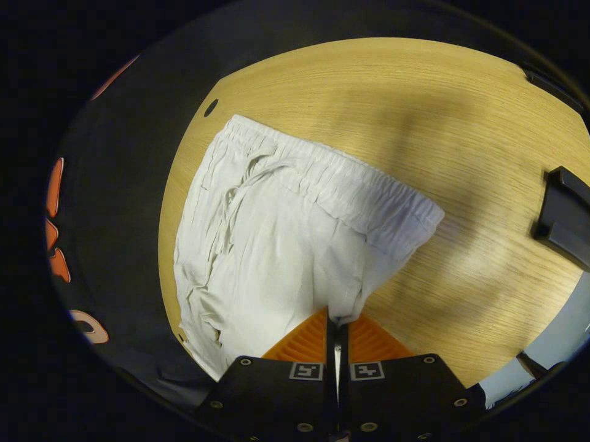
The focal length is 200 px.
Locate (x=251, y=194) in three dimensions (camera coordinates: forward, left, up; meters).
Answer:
(0.195, 0.045, 0.030)

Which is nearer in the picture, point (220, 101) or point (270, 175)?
point (270, 175)

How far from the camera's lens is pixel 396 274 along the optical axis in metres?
0.112

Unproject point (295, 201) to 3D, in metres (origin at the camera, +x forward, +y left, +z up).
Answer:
(0.160, 0.000, 0.018)

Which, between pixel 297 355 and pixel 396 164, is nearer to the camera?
pixel 297 355

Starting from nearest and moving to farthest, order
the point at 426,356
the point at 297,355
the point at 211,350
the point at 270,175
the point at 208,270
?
the point at 426,356 → the point at 297,355 → the point at 270,175 → the point at 208,270 → the point at 211,350

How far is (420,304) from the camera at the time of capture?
0.098m

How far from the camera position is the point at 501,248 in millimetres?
67

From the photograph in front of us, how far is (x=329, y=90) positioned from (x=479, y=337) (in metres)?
0.283

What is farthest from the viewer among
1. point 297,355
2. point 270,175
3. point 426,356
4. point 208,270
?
point 208,270

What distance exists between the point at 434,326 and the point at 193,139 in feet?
1.778

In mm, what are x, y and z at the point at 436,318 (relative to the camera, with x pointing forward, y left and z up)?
(89, -89, -74)

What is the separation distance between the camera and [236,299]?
0.208 metres

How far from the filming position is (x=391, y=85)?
120mm

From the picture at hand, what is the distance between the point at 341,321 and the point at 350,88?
22.7cm

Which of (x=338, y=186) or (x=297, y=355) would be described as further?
(x=338, y=186)

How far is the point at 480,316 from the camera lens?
2.70 inches

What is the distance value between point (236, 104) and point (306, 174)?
10.31 inches

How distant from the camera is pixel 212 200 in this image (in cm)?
24.9

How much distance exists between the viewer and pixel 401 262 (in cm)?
10.5

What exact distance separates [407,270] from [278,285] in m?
0.108

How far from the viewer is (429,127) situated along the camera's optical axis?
0.101 meters

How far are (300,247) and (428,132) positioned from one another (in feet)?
0.453
